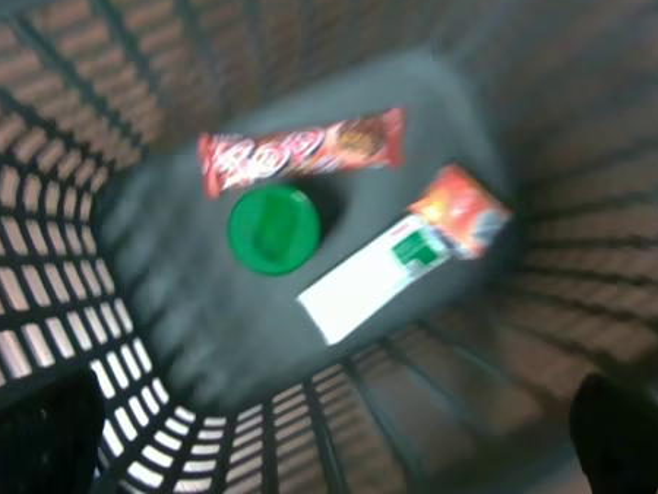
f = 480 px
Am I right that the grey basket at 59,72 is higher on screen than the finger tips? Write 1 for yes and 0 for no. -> 1
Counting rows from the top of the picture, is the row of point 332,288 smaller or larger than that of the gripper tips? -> smaller
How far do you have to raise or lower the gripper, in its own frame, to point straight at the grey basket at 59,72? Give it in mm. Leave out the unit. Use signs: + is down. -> -38
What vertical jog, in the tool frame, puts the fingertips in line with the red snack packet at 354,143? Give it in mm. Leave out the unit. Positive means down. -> 47
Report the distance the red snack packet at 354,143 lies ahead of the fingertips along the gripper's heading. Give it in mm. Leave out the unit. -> 353
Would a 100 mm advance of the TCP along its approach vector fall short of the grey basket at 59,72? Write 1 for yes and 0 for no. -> 1
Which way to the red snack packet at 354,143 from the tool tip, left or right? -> right
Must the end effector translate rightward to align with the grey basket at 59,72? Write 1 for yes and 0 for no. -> 0
